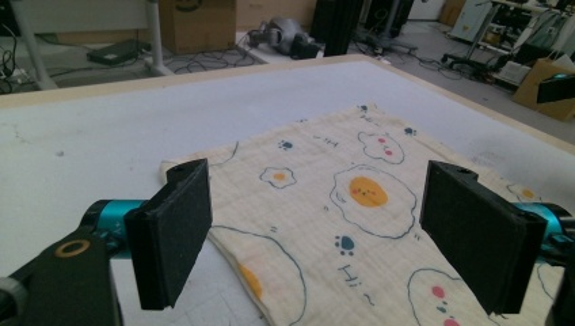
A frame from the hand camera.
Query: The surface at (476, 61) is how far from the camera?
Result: 3.11m, roughly.
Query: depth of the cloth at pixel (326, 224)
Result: About 0.22m.
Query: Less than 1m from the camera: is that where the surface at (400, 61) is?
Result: No.
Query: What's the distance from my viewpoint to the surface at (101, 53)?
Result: The camera is 1.89m from the surface at (101, 53).
